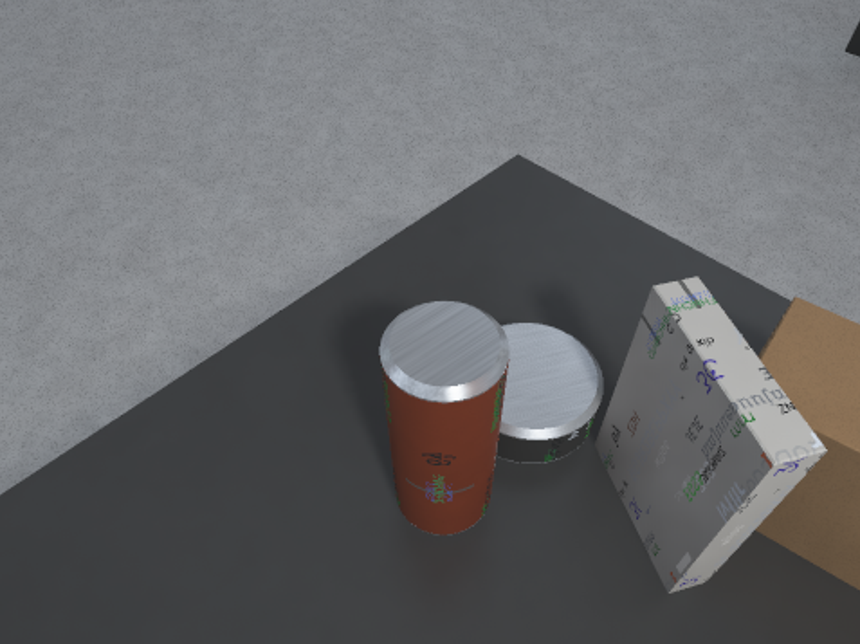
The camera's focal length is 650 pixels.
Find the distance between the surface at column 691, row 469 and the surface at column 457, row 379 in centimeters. 11.5 centimetres.
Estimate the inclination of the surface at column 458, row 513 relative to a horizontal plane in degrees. 90°.
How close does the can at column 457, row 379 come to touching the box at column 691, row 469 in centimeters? 6.9 centimetres.
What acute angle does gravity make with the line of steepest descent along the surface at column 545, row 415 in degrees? 90°.
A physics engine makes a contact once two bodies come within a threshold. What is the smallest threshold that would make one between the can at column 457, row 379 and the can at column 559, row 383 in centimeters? 0.9 centimetres.
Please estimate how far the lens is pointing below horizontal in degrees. 48°.
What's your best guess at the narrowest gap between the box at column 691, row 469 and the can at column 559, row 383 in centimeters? 0.6 centimetres.
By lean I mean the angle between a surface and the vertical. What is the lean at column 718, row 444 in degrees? 0°.
